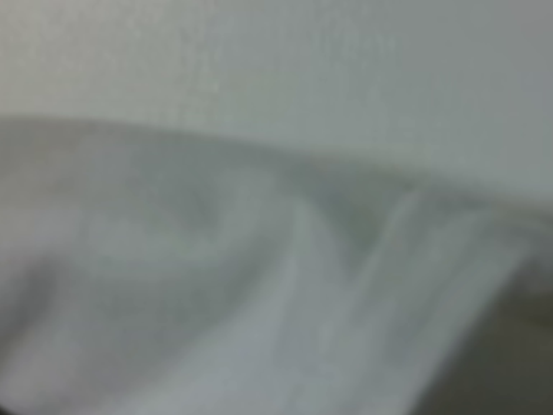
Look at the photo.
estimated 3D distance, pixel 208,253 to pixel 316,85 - 26 millimetres
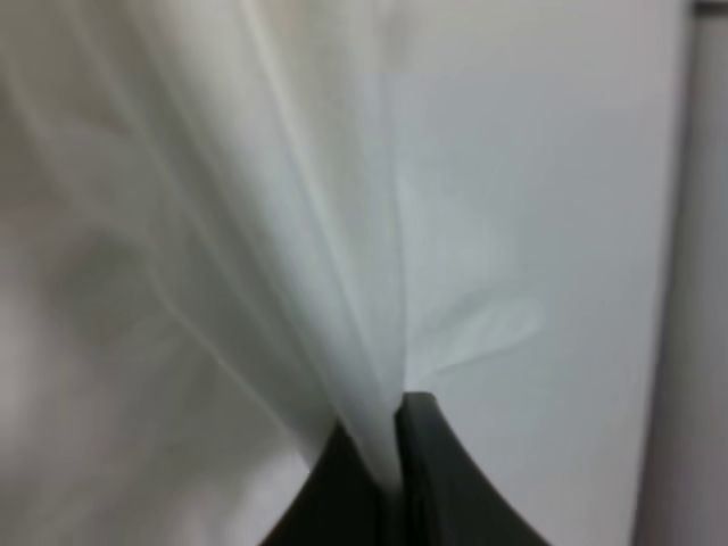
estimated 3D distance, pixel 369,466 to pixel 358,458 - 2 millimetres
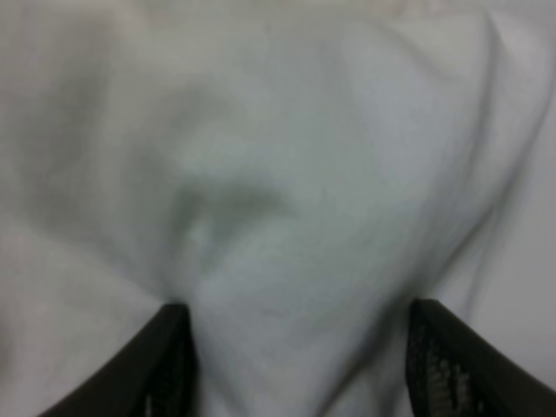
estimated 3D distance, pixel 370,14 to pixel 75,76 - 75 millimetres
